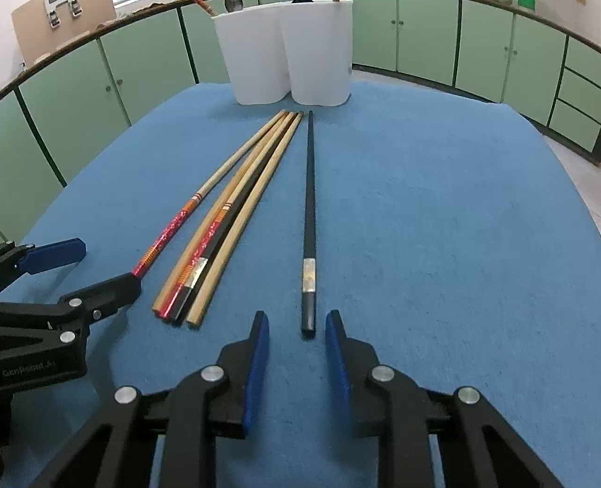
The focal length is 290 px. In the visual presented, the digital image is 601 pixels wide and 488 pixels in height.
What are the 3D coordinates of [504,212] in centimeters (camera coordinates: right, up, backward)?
(14.6, 2.4, -16.7)

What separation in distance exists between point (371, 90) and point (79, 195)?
0.377m

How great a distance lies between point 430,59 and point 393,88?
183.9cm

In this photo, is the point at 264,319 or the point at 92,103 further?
the point at 92,103

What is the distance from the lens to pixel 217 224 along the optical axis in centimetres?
17.7

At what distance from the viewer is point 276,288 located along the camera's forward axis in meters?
0.146

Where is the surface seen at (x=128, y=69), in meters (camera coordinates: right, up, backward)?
(-0.810, 0.836, -0.985)

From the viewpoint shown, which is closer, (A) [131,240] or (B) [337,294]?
(B) [337,294]

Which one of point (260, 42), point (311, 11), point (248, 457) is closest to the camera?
point (248, 457)

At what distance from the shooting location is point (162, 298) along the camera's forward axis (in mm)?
143

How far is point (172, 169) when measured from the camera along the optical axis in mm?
240

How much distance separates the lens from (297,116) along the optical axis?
26.9 centimetres

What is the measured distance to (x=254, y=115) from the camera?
0.295 metres

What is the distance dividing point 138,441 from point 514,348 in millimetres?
159

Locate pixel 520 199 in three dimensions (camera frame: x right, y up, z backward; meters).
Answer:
(0.173, 0.036, -0.175)

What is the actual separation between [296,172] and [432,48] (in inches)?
80.71

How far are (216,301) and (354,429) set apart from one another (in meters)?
0.101

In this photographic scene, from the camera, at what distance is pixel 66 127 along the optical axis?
89.9 cm

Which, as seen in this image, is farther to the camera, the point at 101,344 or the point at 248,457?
the point at 101,344

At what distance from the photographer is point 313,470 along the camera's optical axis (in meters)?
0.086

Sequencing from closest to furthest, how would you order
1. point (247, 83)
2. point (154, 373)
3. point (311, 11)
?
point (154, 373) → point (311, 11) → point (247, 83)

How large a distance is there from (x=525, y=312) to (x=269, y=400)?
13.9 centimetres

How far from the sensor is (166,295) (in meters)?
0.144
